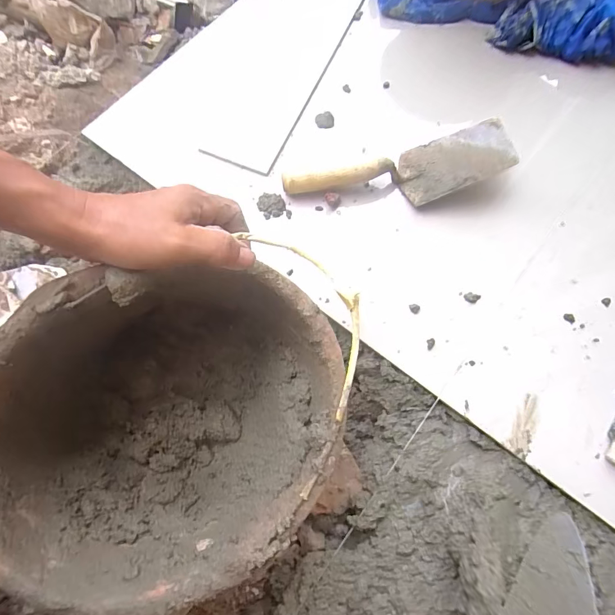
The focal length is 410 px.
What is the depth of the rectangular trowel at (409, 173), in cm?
51.4
